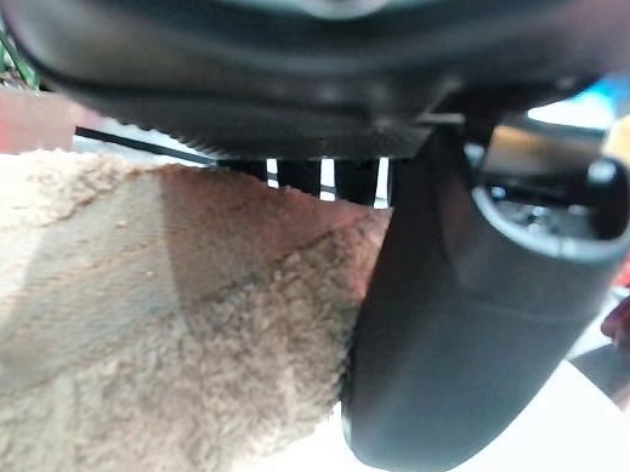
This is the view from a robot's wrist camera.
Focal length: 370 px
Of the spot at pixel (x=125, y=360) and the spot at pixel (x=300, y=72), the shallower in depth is the spot at pixel (x=300, y=72).
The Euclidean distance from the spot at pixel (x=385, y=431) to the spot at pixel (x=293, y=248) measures 48 millimeters.
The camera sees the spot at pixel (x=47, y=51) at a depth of 52 millimeters.
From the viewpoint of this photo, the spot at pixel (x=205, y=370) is 88 millimeters away.
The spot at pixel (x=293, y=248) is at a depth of 96 millimeters.
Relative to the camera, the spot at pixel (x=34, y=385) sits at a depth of 85 millimeters.
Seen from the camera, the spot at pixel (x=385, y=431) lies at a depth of 81 millimeters.
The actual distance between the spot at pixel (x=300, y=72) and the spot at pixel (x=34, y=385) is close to 90 millimeters.
